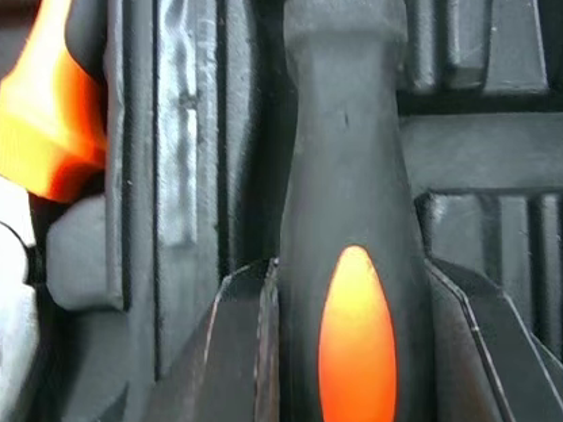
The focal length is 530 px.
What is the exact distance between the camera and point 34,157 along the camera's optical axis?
107mm

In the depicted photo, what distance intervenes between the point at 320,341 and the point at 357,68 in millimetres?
45

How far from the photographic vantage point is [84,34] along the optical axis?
10.9 cm

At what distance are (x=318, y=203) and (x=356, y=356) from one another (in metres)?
0.02

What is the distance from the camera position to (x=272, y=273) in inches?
3.38

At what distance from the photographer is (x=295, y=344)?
3.07 inches

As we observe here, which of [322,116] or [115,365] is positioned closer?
[322,116]

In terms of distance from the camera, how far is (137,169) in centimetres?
9.7

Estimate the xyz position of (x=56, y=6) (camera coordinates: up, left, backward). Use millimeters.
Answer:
(40, 43, -108)

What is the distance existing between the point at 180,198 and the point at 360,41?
0.04 m

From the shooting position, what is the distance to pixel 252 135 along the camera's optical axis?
0.321 ft

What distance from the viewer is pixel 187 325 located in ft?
0.29

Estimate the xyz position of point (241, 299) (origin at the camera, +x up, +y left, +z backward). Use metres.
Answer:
(-0.013, 0.006, -0.078)

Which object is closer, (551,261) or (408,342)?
(408,342)

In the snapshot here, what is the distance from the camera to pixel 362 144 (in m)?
0.09

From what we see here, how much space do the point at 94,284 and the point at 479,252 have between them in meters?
0.07

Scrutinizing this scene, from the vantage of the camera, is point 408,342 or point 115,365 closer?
point 408,342

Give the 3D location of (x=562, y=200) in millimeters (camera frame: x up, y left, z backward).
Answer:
(2, -57, -103)

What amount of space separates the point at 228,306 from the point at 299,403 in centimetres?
1.8

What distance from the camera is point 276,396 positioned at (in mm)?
72

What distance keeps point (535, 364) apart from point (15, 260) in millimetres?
95
